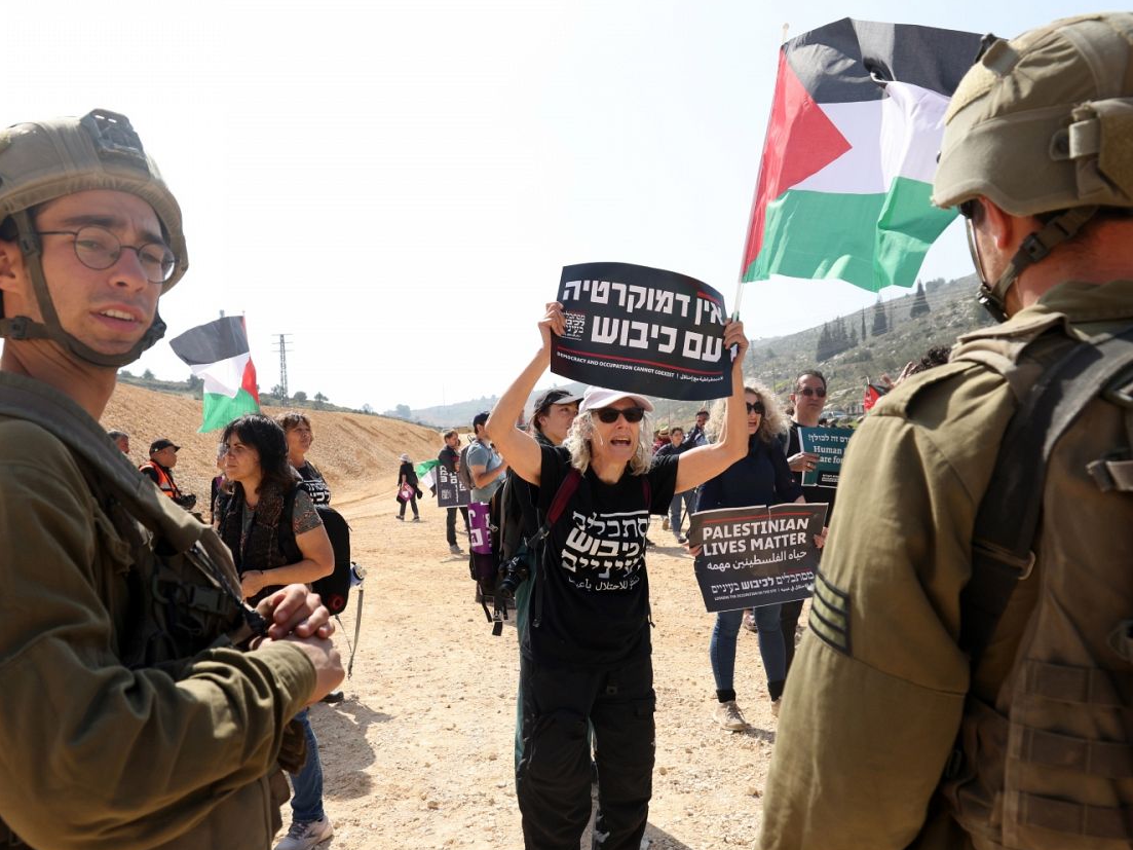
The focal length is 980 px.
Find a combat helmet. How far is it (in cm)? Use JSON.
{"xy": [1094, 131], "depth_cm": 80.8}
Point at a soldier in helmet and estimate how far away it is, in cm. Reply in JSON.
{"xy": [913, 501], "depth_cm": 82.1}
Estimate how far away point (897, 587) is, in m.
0.811
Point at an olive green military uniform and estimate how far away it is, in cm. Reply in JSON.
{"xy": [908, 648], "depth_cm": 80.6}
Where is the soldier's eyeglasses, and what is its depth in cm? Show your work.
Location: (113, 248)
Endpoints: (37, 231), (177, 265)
Apparent size = sqrt((177 - 37)^2 + (265 - 231)^2) = 144 px
True size: about 14.6 cm
Distance from the camera = focal length * true size / apparent size = 980 * 14.6 / 144 = 99.4 cm
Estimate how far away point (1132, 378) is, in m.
0.733
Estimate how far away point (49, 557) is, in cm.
77.6
